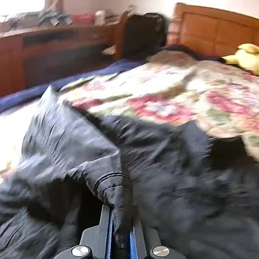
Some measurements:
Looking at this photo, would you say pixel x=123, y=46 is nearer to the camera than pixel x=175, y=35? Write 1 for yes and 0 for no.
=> 1
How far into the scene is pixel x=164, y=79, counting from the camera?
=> 93.7 cm
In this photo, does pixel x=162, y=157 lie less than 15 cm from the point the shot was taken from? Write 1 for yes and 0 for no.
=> 0
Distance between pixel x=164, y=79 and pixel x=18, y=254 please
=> 89.5 cm
